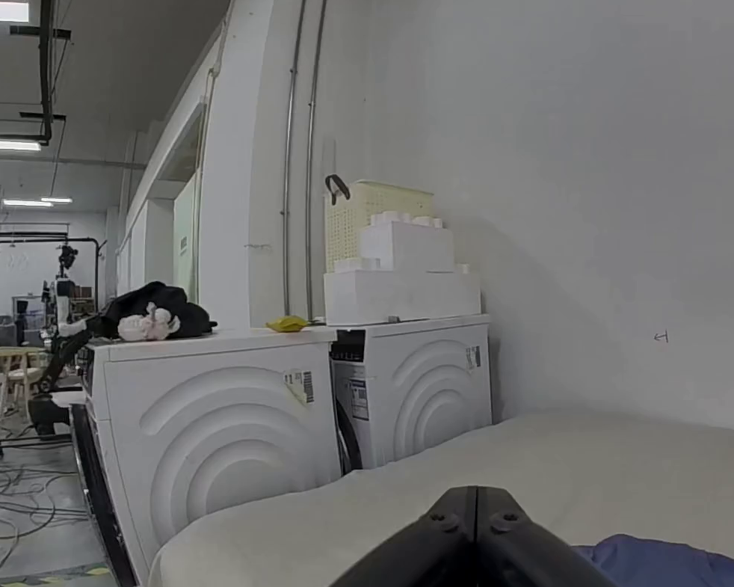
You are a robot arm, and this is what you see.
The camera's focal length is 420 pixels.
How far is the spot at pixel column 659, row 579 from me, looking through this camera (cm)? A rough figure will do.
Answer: Roughly 36 centimetres from the viewpoint.
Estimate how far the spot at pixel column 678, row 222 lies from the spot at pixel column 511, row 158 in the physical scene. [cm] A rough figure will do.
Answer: I'd say 69 centimetres.
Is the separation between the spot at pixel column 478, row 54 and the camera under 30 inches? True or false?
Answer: False
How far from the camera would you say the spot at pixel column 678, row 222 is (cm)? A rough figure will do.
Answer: Estimated at 102 centimetres.
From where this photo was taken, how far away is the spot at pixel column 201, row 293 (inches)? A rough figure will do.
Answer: That's 98 inches.
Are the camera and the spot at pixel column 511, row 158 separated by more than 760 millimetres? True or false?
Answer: True
